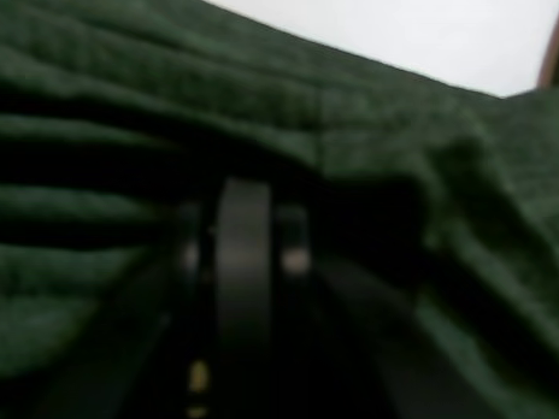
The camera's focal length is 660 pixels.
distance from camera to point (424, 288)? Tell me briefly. I'd say 125 millimeters.
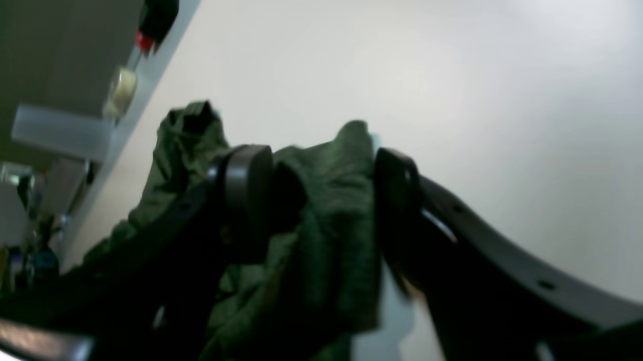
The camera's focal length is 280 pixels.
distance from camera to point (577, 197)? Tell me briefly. I'd say 98 millimeters.
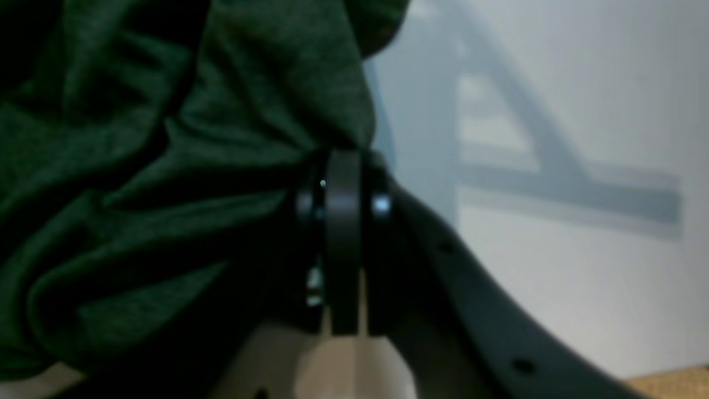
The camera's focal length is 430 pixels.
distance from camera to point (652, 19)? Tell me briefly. I'd say 108 millimeters.
